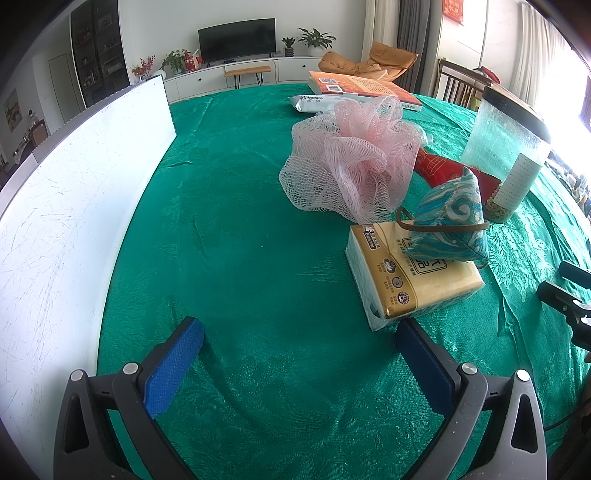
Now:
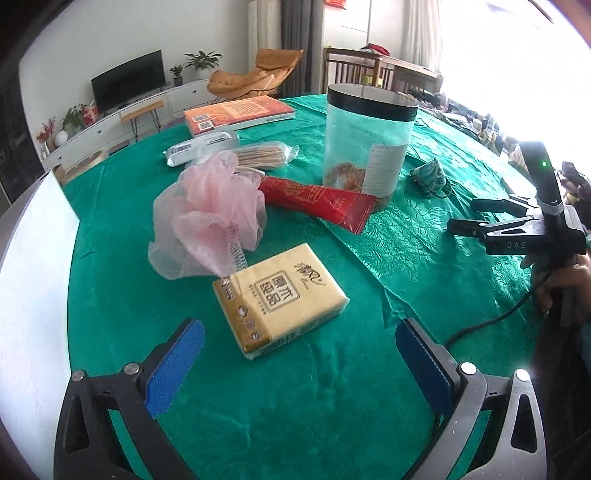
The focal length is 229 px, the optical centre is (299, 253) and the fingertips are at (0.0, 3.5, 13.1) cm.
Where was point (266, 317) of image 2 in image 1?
[415, 279]
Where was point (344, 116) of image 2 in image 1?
[497, 116]
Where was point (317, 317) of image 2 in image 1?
[457, 295]
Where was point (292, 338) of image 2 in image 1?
[423, 315]
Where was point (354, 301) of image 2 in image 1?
[478, 299]
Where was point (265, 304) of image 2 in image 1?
[414, 264]
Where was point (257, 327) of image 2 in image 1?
[405, 288]
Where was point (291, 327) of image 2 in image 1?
[436, 299]
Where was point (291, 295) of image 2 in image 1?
[439, 264]
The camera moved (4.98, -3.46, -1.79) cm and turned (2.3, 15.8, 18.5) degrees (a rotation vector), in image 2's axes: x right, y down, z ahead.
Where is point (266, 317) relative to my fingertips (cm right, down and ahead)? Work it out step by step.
Same point in image 1: (415, 279)
Lens distortion: too large to triangulate
Estimated depth ≈ 13.1 cm
Right of the camera = (x − centre x) × depth / focal length = (266 − 299) × 13.1 / 229 = -1.9 cm
Down from the camera = (y − centre y) × depth / focal length = (317 − 253) × 13.1 / 229 = 3.7 cm
Offset = (right, down, depth) − fingertips = (-1.9, 3.7, 13.1) − (0.0, 3.5, 13.1) = (-1.9, 0.2, 0.0) cm
Would the fingertips close on that exact spot? yes
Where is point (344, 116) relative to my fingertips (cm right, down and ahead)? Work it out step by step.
Same point in image 1: (497, 116)
Lens distortion: too large to triangulate
Estimated depth ≈ 16.1 cm
Right of the camera ≈ 3.7 cm
Down from the camera ≈ -11.3 cm
Offset = (right, down, depth) − fingertips = (3.7, -11.3, 16.1) − (0.0, 3.5, 13.1) = (3.7, -14.8, 3.0) cm
Would the fingertips close on that exact spot? no
